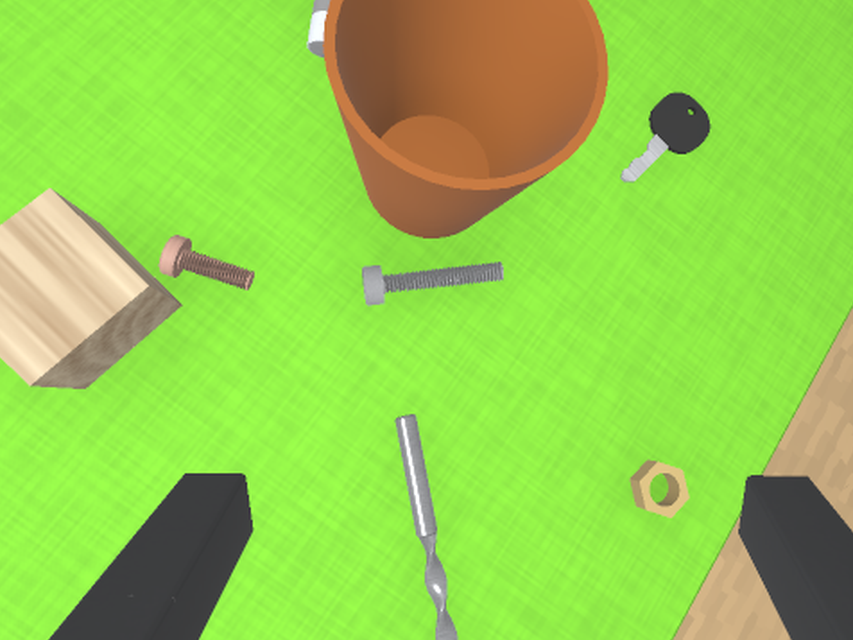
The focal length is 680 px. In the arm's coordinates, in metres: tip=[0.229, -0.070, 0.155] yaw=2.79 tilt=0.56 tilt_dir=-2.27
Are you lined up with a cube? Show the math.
Cube: at (54, 294)
Where the gripper would land: (409, 444)
Gap right in the image ~ -0.111 m
Gap up in the image ~ 0.048 m
Image right, in the arm's axes = (cos(yaw), sin(yaw)) = (cos(2.79), sin(2.79)) = (-0.939, 0.344)
Image up, in the arm's axes = (-sin(yaw), cos(yaw)) = (-0.344, -0.939)
Move = gap right * image right + gap up * image up = -0.111 * (-0.939, 0.344) + 0.048 * (-0.344, -0.939) = (0.088, -0.083) m
Target = tip + move = (0.229, -0.070) + (0.088, -0.083) = (0.317, -0.153) m
Length of the move = sqrt(0.088**2 + (-0.083)**2) = 0.121 m
Lined up (within 0.02 m)? 0.121 >= 0.02, so no
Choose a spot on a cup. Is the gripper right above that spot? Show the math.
Cup: at (461, 72)
Where the gripper would land: (409, 444)
Gap right in the image ~ 0.014 m
Gap up in the image ~ 0.137 m
Image right, in the arm's axes = (cos(yaw), sin(yaw)) = (cos(2.79), sin(2.79)) = (-0.939, 0.344)
Image up, in the arm's axes = (-sin(yaw), cos(yaw)) = (-0.344, -0.939)
Move = gap right * image right + gap up * image up = 0.014 * (-0.939, 0.344) + 0.137 * (-0.344, -0.939) = (-0.060, -0.124) m
Target = tip + move = (0.229, -0.070) + (-0.060, -0.124) = (0.169, -0.194) m
Length of the move = sqrt((-0.060)**2 + (-0.124)**2) = 0.138 m
Lined up (within 0.02 m)? 0.138 >= 0.02, so no
